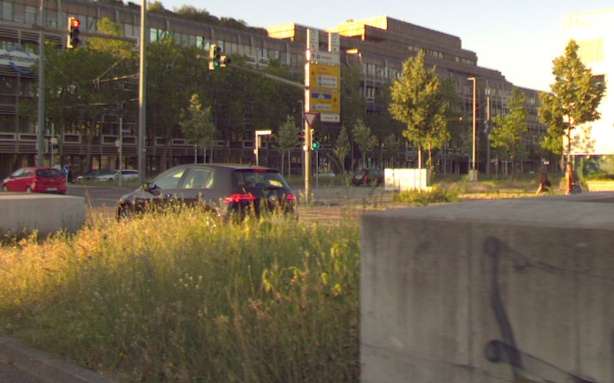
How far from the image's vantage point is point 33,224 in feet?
40.8

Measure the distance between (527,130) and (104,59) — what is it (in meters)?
42.3

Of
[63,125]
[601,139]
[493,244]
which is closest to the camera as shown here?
[493,244]

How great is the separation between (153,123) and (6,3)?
65.5ft

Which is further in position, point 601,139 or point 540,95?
point 601,139

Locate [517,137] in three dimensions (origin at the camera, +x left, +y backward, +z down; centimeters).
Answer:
(-1795, -5889, -446)

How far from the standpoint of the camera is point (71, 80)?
7197 cm

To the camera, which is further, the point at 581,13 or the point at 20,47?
the point at 20,47

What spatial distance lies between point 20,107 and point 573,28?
175 feet

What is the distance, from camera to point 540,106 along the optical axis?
2627 centimetres

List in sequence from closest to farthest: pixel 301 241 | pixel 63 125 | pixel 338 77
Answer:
pixel 301 241
pixel 338 77
pixel 63 125

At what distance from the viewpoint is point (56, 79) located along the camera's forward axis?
71.2 meters

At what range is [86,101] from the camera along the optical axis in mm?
73677

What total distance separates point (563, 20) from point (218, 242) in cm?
5321

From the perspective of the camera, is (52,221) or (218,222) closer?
(218,222)

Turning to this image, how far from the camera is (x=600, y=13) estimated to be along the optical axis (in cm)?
5284

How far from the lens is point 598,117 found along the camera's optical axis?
26.0m

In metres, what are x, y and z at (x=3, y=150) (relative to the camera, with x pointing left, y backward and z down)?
(32.32, -77.86, -4.48)

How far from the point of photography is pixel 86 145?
261 feet

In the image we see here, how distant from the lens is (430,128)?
31.7 metres

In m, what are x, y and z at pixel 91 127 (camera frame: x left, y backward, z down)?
(23.59, -79.44, -7.01)

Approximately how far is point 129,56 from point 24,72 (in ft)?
39.6

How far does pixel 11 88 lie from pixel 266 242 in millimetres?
78281
